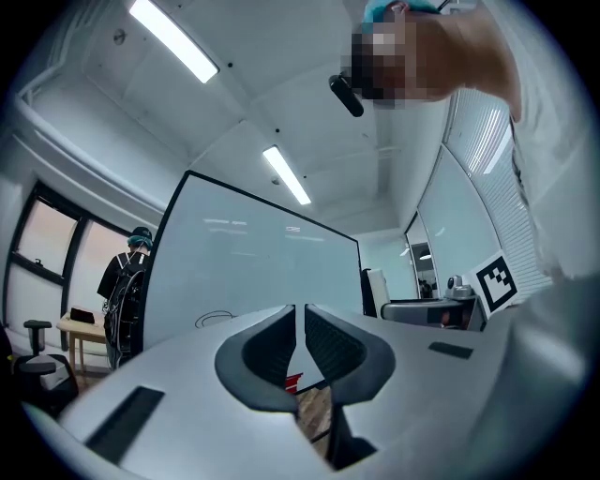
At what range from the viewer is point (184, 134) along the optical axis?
1.511 meters

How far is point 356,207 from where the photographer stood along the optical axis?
3480 mm

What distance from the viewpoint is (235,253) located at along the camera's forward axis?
0.504 meters

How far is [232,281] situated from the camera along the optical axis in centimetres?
46.3

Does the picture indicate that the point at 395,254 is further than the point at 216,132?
Yes

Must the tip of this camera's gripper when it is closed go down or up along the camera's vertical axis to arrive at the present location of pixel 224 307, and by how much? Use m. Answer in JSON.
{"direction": "down", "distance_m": 0.182}

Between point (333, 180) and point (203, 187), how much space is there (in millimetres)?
2726

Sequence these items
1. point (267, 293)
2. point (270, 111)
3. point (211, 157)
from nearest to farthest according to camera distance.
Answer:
point (267, 293) < point (270, 111) < point (211, 157)

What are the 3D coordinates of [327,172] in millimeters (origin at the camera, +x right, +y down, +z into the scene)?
(535, -1293, 2583)

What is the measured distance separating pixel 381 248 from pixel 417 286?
3.561 feet

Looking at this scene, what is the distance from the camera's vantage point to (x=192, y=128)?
4.836ft

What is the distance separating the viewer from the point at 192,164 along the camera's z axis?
6.142ft

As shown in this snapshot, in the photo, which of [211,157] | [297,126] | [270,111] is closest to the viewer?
[270,111]

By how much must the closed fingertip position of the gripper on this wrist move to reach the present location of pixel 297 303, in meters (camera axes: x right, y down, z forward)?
(-0.019, 0.240, 0.496)

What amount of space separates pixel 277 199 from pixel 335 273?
105.00 inches

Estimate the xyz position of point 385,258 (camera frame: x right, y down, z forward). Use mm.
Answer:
(1823, 426, 2739)

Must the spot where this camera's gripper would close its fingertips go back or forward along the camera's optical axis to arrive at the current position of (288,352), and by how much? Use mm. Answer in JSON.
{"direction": "back", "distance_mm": 22}

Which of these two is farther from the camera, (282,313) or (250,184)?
(250,184)

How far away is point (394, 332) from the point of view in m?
0.058

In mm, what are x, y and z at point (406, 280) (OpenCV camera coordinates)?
(2045, 819, 2299)

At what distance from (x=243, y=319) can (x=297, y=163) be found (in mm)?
2723

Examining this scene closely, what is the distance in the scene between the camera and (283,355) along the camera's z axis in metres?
0.082

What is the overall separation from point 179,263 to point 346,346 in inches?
20.10

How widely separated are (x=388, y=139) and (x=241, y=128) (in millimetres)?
2314

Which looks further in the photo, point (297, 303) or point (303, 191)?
point (303, 191)

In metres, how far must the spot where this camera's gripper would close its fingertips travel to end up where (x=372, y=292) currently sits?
0.120

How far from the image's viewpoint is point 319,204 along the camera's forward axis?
3.553 m
